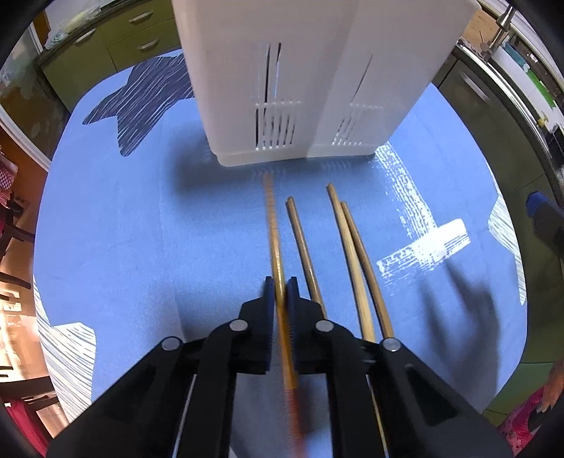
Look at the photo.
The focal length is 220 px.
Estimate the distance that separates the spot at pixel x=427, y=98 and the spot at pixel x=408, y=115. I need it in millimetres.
around 97 millimetres
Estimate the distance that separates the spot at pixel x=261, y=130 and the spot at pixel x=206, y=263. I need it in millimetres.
around 90 millimetres
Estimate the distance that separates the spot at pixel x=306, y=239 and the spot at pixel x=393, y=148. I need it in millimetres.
around 129 millimetres
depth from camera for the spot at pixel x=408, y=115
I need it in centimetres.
around 19.8 centimetres
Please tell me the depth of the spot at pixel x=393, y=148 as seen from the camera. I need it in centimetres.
around 17.7 centimetres
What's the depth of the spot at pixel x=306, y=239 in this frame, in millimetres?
around 143 millimetres
